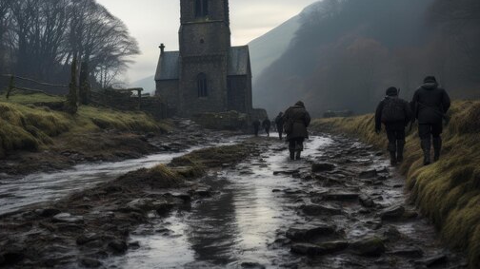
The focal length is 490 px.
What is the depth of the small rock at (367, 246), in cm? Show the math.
Edges: (349, 248), (384, 244)
Physical size ≈ 38.6 cm
Size in the image = √((384 − 349)² + (248 − 244)²) = 35 px
Depth = focal length × physical size ÷ size in the image = 490 × 38.6 ÷ 35 = 540.4 cm
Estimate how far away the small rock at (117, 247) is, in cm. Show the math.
Edges: (107, 246), (127, 246)
Physical size ≈ 22.7 cm
Size in the image = 127 − 107 = 20 px
Depth = focal length × physical size ÷ size in the image = 490 × 22.7 ÷ 20 = 556.1 cm
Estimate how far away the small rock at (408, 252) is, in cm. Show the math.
Edges: (388, 252), (423, 252)
Physical size ≈ 36.0 cm
Size in the image = 423 − 388 = 35 px
Depth = focal length × physical size ÷ size in the image = 490 × 36.0 ÷ 35 = 504.0 cm
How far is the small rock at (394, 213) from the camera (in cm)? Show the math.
Edges: (380, 218), (405, 209)
Physical size ≈ 36.3 cm
Size in the image = √((405 − 380)² + (218 − 209)²) = 27 px
Depth = focal length × physical size ÷ size in the image = 490 × 36.3 ÷ 27 = 658.8 cm
